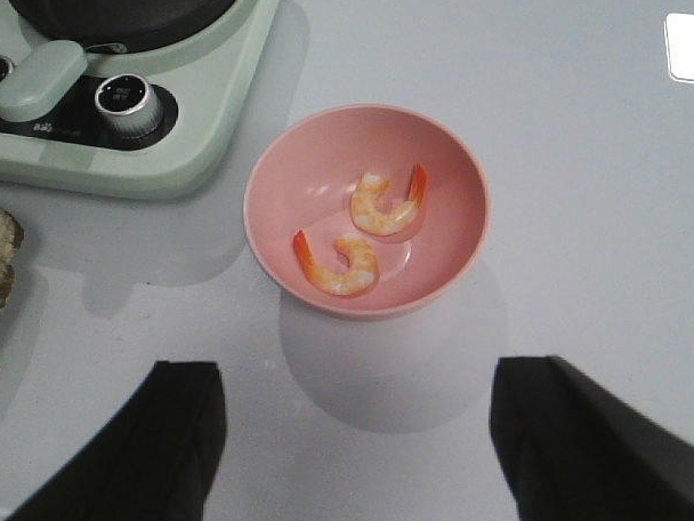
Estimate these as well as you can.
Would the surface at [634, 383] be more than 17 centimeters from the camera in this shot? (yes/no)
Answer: yes
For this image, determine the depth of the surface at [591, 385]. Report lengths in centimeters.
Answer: It's about 9.5 centimeters away.
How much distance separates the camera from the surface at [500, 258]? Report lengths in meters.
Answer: Estimated at 0.353 meters.
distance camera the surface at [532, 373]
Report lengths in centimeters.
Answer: 10.3 centimeters.
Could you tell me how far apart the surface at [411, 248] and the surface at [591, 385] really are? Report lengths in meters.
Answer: About 0.250 meters apart.
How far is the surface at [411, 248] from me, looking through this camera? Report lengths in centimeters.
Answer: 34.3 centimeters or so.
